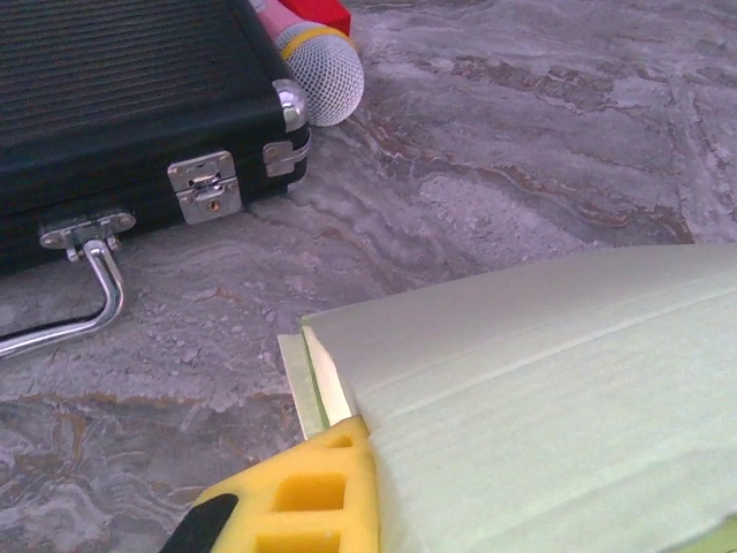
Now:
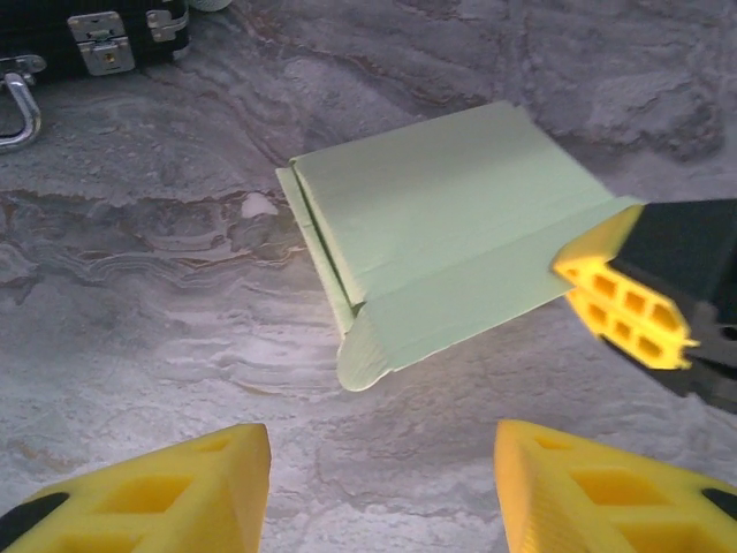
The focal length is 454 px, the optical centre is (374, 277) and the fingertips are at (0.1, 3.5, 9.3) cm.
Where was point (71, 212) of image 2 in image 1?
[160, 424]
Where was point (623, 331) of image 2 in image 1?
out of view
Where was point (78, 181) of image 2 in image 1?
[169, 374]
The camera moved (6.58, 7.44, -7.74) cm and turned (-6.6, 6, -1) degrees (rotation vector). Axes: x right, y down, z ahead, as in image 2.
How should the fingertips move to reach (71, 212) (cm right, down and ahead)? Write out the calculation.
In image 1: (160, 424)
Lens distortion: small
Without the rotation = (160, 424) rotated by (6.6, -6, 1) degrees = (104, 370)
Parallax in y = 370 - 212 = 158 px
Pixels from centre = 370 - 277 = 93 px
Depth = (focal length * move down - pixels from centre * move ahead) / parallax = (454 * 7.44 - 93 * (-7.74)) / 158 = (3377.76 - (-719.82)) / 158 = 4097.58 / 158 = 25.9 cm
Right of the camera ≈ -17.5 cm
Down from the camera ≈ -3.7 cm
From the fingertips = (right, down, depth) - fingertips = (-17.5, -3.7, 25.9) - (0.1, 3.5, 9.3) = (-17.6, -7.2, 16.6) cm
Between the fingers? no
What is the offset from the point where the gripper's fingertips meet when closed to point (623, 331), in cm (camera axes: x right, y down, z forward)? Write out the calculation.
In image 1: out of view, so can't triangulate
Estimated depth ≈ 17.8 cm
Right of the camera = (x - centre x) * depth / focal length = (623 - 374) * 17.8 / 454 = 9.8 cm
Down from the camera = (y - centre y) * depth / focal length = (331 - 277) * 17.8 / 454 = 2.1 cm
From the fingertips = (right, down, depth) - fingertips = (9.8, 2.1, 17.8) - (0.1, 3.5, 9.3) = (9.7, -1.4, 8.5) cm
Between the fingers? no
